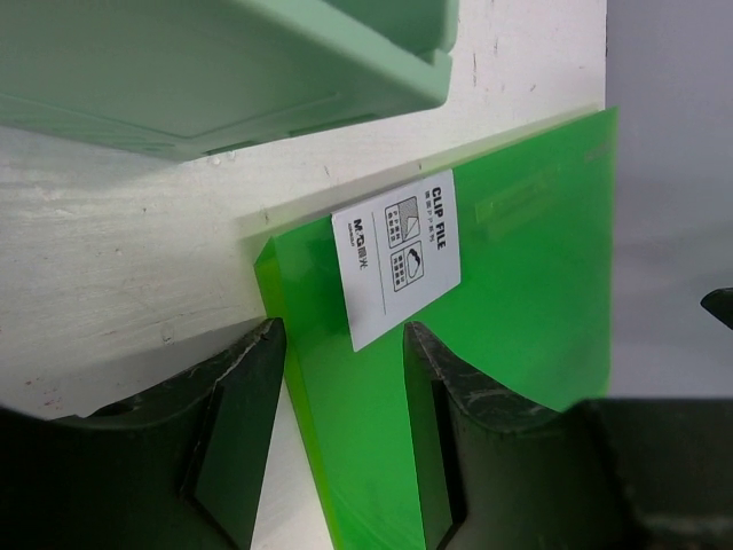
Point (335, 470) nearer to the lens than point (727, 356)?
yes
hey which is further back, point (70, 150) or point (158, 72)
point (70, 150)
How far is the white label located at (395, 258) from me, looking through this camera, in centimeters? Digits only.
17
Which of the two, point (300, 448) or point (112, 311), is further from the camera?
point (300, 448)
